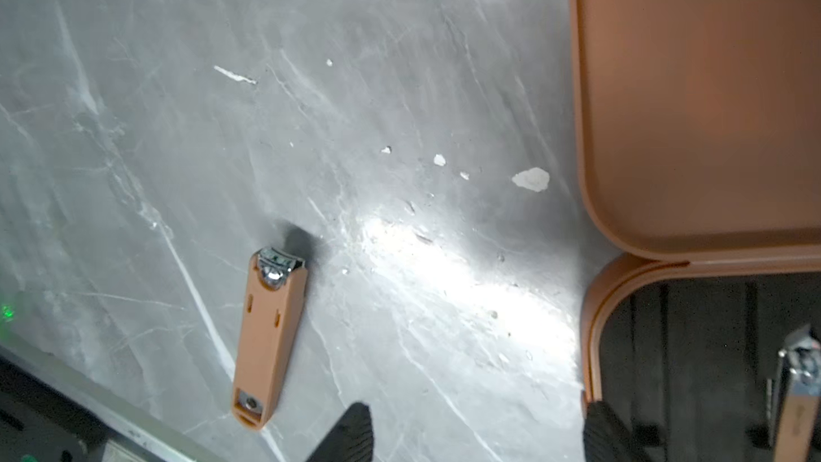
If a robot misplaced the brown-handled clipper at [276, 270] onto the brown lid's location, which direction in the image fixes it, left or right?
left
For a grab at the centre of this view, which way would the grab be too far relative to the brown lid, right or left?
left
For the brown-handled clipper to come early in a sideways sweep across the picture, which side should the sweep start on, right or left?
left
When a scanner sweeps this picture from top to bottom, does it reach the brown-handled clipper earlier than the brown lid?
no
